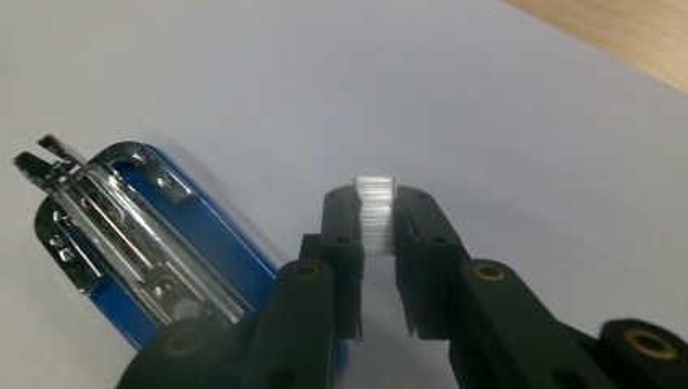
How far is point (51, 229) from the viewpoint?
136 millimetres

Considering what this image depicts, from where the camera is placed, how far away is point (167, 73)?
0.603 feet

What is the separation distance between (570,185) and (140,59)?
219 mm

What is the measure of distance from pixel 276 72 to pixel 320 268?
0.447 feet

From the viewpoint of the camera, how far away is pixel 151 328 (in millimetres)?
125

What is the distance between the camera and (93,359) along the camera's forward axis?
133mm

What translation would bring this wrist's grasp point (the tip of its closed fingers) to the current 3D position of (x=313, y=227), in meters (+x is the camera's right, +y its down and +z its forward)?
(-0.021, 0.007, 0.034)

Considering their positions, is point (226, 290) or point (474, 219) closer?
point (226, 290)

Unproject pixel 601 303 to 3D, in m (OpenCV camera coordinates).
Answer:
(0.094, 0.040, 0.127)

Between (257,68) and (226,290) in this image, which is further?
(257,68)

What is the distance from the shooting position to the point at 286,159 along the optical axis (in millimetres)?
159

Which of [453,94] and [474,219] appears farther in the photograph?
[453,94]

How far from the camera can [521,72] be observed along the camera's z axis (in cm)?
16.7

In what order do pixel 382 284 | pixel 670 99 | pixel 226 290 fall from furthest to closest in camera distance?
1. pixel 670 99
2. pixel 382 284
3. pixel 226 290

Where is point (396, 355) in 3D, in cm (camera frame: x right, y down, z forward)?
(1.9, 5.8, 12.7)

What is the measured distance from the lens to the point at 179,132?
0.17 metres

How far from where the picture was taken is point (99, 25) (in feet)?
0.66

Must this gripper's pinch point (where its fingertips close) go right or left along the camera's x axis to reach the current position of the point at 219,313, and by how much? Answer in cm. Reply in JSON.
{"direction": "left", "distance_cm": 4.6}

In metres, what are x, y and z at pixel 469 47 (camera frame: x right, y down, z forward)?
(0.063, -0.073, 0.175)

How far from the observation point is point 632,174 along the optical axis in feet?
0.47

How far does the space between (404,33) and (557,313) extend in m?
0.14

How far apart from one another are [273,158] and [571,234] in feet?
0.42

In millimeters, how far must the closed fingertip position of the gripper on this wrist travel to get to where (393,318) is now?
45

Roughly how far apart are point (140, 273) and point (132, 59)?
0.13m

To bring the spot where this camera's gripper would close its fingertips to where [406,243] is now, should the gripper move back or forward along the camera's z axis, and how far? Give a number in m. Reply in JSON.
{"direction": "back", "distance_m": 0.030}

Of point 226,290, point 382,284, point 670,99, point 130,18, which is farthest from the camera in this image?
point 130,18

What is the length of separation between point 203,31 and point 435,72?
12.7 cm
